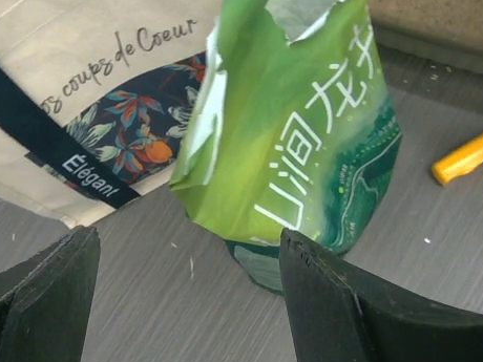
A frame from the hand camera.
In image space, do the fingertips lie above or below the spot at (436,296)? Above
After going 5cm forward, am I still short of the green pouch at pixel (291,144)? Yep
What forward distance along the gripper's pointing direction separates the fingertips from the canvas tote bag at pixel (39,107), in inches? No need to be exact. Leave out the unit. 8
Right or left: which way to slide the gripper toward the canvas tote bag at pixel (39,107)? left
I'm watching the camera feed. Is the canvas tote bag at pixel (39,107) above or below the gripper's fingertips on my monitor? Above
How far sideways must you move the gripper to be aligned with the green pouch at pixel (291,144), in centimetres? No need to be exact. right: 6
